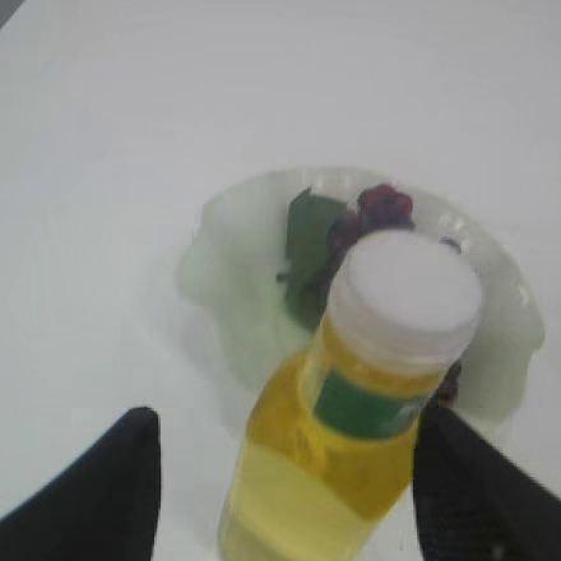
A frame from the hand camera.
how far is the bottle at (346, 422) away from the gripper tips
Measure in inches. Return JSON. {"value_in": 3.2}
